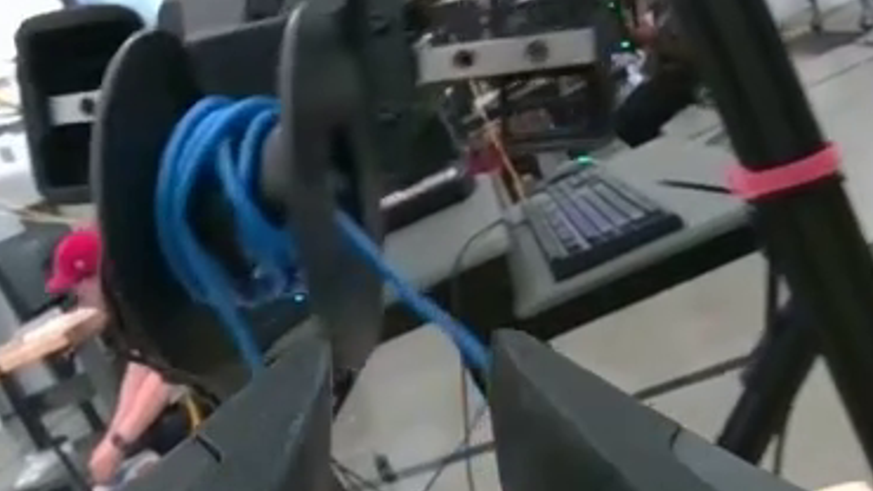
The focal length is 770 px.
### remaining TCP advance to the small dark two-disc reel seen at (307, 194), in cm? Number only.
4.5

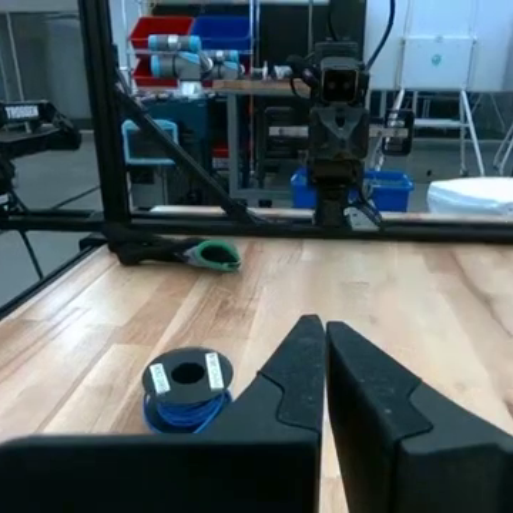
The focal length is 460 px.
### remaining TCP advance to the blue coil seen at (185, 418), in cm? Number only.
16.8

